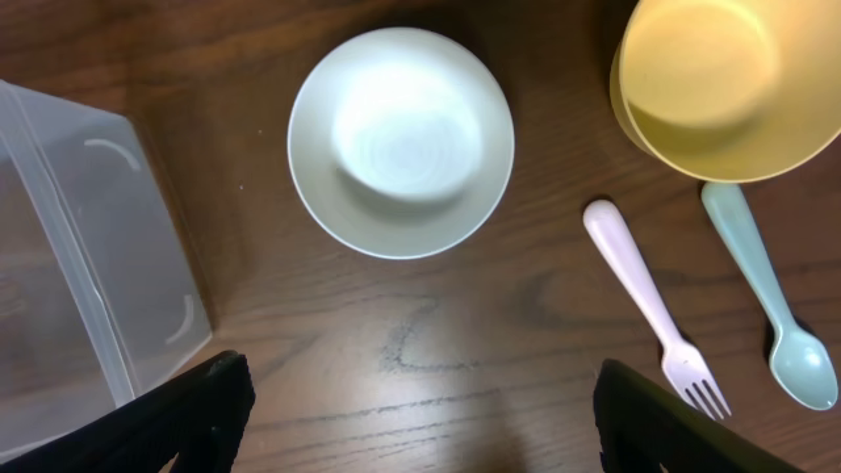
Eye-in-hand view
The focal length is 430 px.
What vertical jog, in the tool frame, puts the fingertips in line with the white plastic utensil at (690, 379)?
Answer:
Down 12.9 centimeters
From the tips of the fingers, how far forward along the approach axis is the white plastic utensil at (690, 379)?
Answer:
14.2 centimeters
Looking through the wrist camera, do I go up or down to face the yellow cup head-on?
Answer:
Up
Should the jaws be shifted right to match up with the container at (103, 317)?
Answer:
No
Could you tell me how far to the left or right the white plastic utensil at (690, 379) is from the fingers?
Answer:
Right 17.8 centimeters
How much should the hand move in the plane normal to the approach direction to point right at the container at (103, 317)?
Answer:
Left 14.3 centimeters, down 4.3 centimeters
